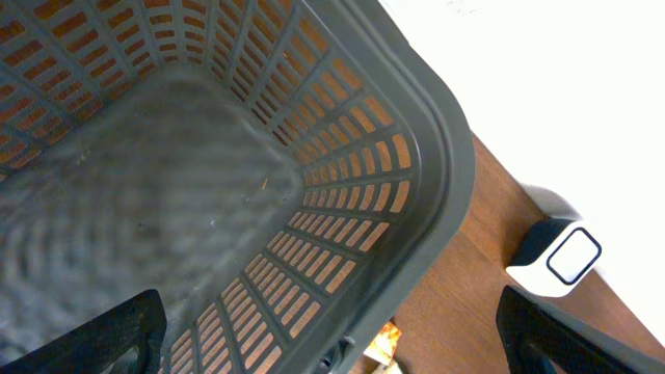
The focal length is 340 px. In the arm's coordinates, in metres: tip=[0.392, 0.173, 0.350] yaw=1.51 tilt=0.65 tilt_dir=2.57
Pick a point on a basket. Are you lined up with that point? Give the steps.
Basket: at (236, 149)
Where the gripper would land if lowered vertically: (235, 240)
Offset right in the picture ≈ -0.003 m
Offset up in the picture ≈ 0.112 m
Picture right, in the arm's axes = (cos(yaw), sin(yaw)) = (cos(1.51), sin(1.51)) = (0.061, 0.998)
Picture up, in the arm's axes = (-sin(yaw), cos(yaw)) = (-0.998, 0.061)
Move = offset right × picture right + offset up × picture up = -0.003 × (0.061, 0.998) + 0.112 × (-0.998, 0.061) = (-0.112, 0.004) m
Goal = tip + move = (0.392, 0.173) + (-0.112, 0.004) = (0.280, 0.177) m
Distance to move = √((-0.112)² + 0.004²) = 0.112 m
Lined up (within 0.02 m)? 0.112 ≥ 0.02, so no
